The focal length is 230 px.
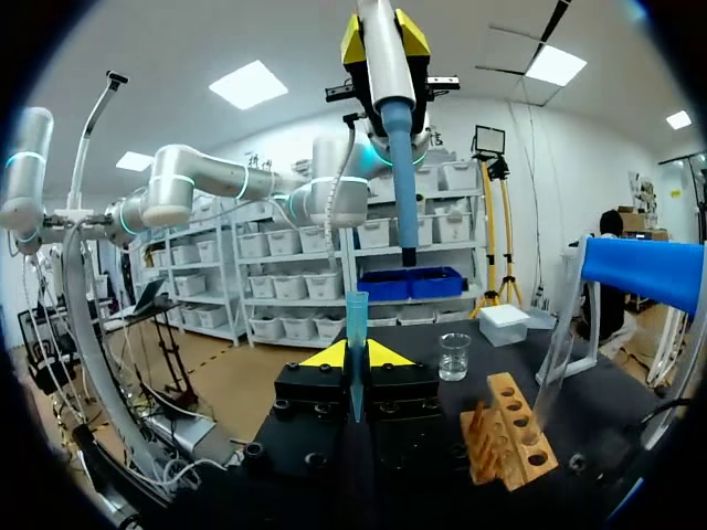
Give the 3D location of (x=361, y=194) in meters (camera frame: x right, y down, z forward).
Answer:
(0.006, -0.108, 0.392)

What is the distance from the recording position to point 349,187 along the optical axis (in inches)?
14.73

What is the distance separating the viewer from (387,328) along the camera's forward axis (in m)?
0.713

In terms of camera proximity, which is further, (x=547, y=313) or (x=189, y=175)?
(x=547, y=313)

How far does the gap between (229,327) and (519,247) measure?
137.01 inches

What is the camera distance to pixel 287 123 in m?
2.501

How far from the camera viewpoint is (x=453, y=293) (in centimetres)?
172.0

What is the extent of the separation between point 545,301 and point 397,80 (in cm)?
291.9

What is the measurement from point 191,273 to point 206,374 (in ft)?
6.084

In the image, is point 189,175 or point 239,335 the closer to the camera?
point 189,175

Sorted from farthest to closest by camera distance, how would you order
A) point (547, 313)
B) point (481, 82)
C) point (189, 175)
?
point (481, 82)
point (547, 313)
point (189, 175)

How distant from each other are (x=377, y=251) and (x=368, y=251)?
72 mm

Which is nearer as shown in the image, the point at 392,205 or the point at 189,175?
the point at 189,175

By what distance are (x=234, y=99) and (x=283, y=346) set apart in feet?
8.668

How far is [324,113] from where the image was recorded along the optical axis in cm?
239.4

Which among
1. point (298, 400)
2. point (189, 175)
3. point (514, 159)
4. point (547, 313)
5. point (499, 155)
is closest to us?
point (298, 400)

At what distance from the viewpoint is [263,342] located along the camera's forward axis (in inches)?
92.03

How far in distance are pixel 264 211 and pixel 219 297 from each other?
3.975 ft

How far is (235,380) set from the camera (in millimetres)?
1557

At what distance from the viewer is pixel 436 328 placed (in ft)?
2.159

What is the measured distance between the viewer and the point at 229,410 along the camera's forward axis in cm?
116.5

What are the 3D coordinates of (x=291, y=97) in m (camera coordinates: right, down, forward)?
(-0.719, -1.713, 1.998)

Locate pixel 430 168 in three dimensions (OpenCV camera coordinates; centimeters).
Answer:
(58.9, -72.9, 174.8)
